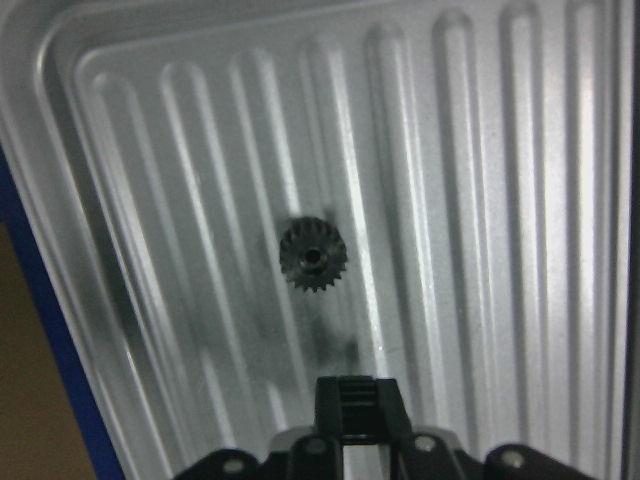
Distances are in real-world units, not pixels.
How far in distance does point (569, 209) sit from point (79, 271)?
16.1cm

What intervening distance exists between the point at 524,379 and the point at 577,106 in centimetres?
9.9

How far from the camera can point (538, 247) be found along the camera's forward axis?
0.16 m

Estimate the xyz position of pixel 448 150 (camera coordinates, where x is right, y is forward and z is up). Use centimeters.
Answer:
(3.9, 14.6, 2.7)

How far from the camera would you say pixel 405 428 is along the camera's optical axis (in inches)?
4.81

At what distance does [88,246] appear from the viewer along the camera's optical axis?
0.474 ft

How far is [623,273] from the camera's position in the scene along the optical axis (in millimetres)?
165

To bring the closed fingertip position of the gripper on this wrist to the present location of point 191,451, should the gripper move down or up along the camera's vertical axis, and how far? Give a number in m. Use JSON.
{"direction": "down", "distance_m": 0.019}

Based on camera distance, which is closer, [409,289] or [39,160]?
[39,160]

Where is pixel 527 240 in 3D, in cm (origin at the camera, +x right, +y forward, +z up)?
(6.8, 15.7, -0.1)

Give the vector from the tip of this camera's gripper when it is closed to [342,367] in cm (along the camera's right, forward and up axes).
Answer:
(-0.5, 0.6, 1.3)

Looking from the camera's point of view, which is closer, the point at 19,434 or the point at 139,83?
the point at 139,83

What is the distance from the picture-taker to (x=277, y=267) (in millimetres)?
153

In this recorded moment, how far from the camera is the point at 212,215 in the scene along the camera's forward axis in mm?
146

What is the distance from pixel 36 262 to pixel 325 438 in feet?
0.35

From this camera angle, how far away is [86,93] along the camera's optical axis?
0.13 metres

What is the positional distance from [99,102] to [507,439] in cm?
18.6

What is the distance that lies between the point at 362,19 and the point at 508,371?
5.19 inches

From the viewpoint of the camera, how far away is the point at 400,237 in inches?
6.03

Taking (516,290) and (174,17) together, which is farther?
(516,290)

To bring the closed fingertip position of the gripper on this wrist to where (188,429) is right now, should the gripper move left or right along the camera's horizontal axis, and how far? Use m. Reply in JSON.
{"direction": "left", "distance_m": 0.061}

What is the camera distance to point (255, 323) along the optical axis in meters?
0.16

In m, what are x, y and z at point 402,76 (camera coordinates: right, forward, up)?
(0.023, 0.139, 0.048)

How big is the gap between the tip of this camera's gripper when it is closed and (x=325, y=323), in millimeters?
32

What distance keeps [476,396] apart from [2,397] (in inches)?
6.64
